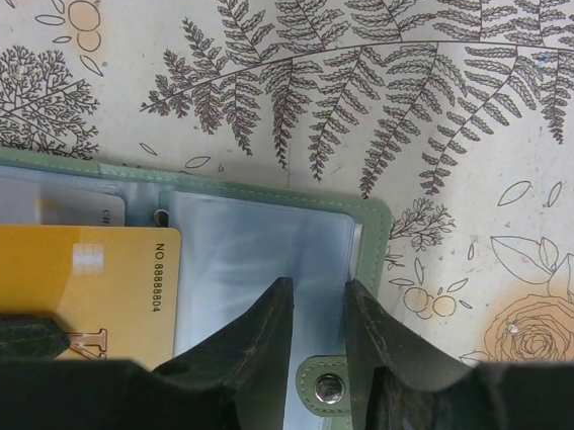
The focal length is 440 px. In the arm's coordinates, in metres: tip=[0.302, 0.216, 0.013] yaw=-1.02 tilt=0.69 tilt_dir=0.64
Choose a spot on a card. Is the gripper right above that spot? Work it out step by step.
Card: at (90, 274)
Where the gripper would land: (319, 284)
Offset right in the picture ≈ -0.071 m
Offset up in the picture ≈ 0.008 m
Picture right, in the arm's axes = (cos(yaw), sin(yaw)) = (cos(-1.02), sin(-1.02)) = (0.523, -0.852)
Picture up, in the arm's axes = (-sin(yaw), cos(yaw)) = (0.852, 0.523)
Move = offset right · picture right + offset up · picture up = -0.071 · (0.523, -0.852) + 0.008 · (0.852, 0.523) = (-0.030, 0.065) m
Target = tip + move = (0.302, 0.216) + (-0.030, 0.065) = (0.272, 0.281) m
Distance to move = √((-0.030)² + 0.065²) = 0.072 m
Lined up (within 0.02 m)? 0.072 ≥ 0.02, so no
